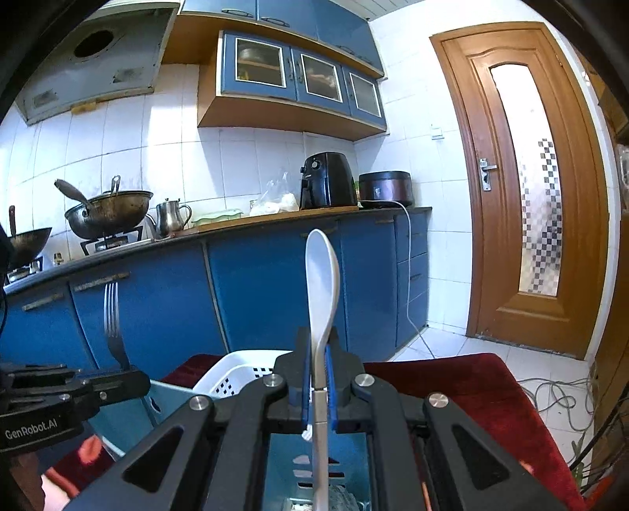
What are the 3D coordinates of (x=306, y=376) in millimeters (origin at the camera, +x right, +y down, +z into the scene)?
(-3, 39, 84)

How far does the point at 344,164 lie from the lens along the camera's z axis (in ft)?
3.518

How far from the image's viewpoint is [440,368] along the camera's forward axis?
0.304 metres

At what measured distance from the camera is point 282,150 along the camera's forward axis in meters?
1.226

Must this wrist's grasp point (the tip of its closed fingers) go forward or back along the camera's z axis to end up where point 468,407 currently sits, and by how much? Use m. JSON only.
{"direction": "forward", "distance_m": 0.086}

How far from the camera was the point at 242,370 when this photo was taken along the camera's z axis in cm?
26.3

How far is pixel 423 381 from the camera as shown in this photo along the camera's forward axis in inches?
11.26

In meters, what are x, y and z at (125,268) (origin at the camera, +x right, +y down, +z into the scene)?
(-0.440, -0.010, 0.431)

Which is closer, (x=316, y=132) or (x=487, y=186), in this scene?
(x=487, y=186)

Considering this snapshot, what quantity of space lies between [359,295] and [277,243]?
43.6 centimetres

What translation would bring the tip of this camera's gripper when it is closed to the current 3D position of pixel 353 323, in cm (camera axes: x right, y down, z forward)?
(15.6, 17.2, 83.8)

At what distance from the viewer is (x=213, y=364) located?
0.395 meters

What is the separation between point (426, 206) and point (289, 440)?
1474 millimetres

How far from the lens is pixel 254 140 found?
3.646 ft

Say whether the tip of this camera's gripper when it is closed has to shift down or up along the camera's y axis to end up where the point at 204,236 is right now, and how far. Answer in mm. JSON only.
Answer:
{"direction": "up", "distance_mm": 128}

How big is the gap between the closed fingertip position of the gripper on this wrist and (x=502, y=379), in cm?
30.5

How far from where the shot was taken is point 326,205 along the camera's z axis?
104.8 centimetres

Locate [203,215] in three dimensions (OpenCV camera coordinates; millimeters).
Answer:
(-486, -246, 947)

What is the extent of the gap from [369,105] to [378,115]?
0.097 m

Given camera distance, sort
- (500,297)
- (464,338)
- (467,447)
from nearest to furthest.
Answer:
1. (467,447)
2. (500,297)
3. (464,338)

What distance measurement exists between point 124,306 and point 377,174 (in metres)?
1.276

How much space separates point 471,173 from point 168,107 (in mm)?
1592

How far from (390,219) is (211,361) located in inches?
37.18

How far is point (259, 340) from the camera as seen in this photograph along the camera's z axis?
0.690 meters

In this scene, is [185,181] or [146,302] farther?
[185,181]

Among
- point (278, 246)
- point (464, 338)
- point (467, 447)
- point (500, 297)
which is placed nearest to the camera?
point (467, 447)

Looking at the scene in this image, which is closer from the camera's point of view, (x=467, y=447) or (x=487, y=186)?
(x=467, y=447)
